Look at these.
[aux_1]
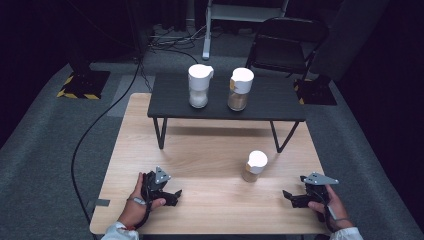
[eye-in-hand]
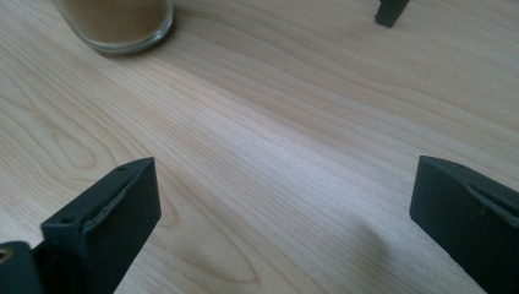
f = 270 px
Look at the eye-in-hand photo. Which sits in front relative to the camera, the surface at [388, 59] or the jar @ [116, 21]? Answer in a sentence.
Checking the surface at [388, 59] against the jar @ [116, 21], the one with less depth is the jar @ [116, 21].
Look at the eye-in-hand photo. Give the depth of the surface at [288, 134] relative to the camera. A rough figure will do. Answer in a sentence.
From where the picture was taken, the surface at [288, 134] is about 17 centimetres away.
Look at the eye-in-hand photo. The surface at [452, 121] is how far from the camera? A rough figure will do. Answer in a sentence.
Measured from the camera, the surface at [452, 121] is 18 centimetres away.
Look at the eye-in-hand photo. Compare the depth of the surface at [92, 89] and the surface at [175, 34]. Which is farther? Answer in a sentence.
Measured from the camera, the farther of the surface at [92, 89] and the surface at [175, 34] is the surface at [175, 34].
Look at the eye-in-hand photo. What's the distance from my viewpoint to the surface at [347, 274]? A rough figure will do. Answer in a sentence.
The surface at [347, 274] appears at a camera distance of 13 centimetres.
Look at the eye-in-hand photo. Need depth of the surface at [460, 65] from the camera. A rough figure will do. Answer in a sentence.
The estimated depth of the surface at [460, 65] from the camera is 20 centimetres.
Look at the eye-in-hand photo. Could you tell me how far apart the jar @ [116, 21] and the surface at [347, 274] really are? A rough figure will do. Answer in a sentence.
The jar @ [116, 21] and the surface at [347, 274] are 20 centimetres apart.
